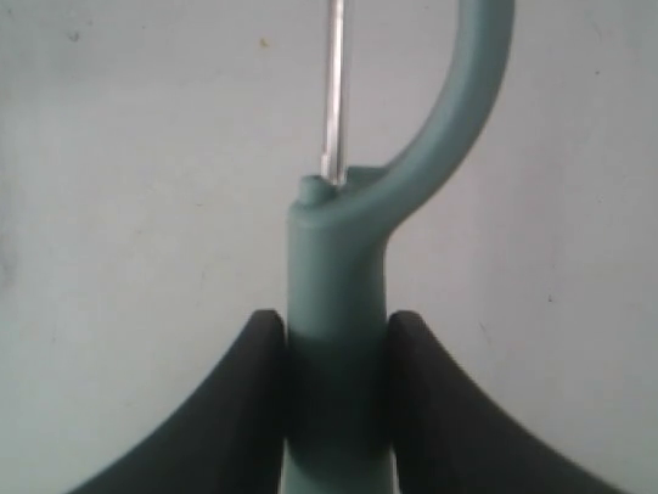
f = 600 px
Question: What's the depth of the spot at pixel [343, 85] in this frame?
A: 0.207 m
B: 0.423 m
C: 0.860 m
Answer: A: 0.207 m

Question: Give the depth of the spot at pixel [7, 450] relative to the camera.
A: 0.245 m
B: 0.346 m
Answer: A: 0.245 m

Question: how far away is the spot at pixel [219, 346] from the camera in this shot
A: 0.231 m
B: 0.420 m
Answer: A: 0.231 m

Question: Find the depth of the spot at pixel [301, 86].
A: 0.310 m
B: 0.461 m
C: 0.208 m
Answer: C: 0.208 m

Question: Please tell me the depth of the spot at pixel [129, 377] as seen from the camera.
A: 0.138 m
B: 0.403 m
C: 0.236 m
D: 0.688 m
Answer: C: 0.236 m

